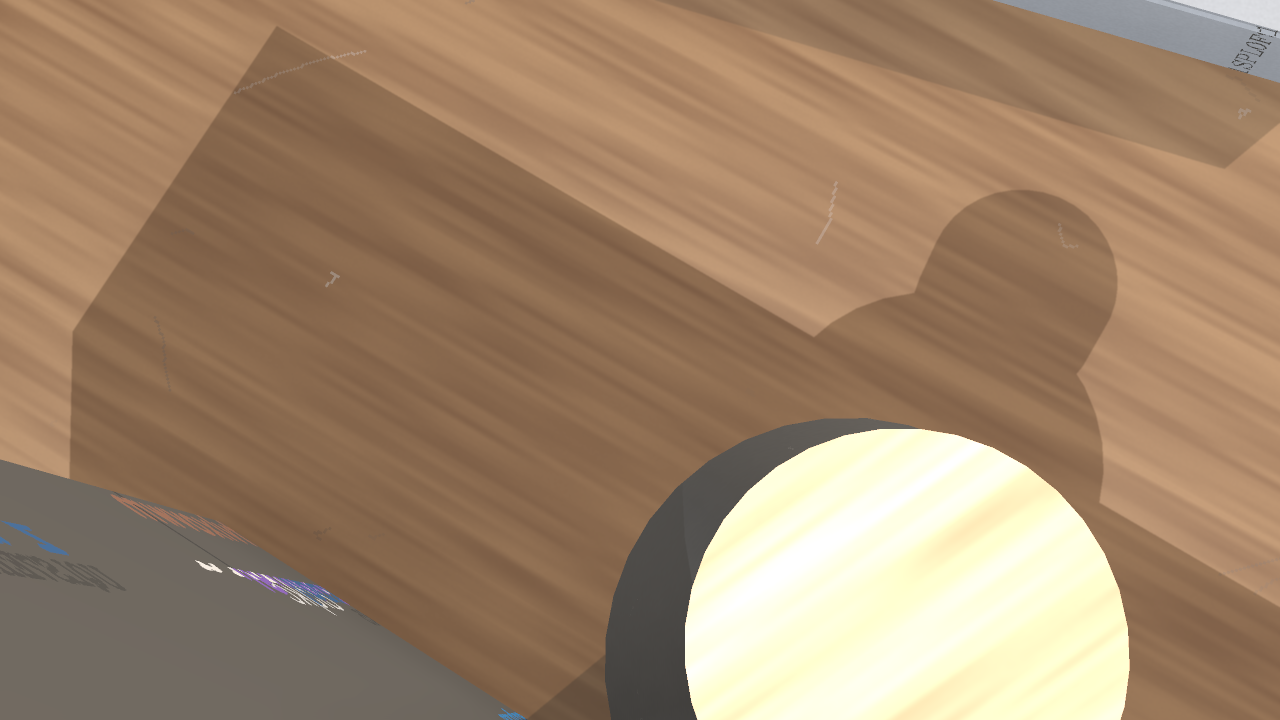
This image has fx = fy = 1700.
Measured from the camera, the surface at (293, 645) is 252 millimeters away.
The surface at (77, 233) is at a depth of 372 millimeters.
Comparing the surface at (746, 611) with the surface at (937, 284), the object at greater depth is the surface at (937, 284).
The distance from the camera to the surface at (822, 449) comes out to 118 millimeters.
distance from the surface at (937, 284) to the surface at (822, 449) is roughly 242 millimeters
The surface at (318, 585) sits 352 millimeters from the camera.
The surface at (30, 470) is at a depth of 264 millimeters.
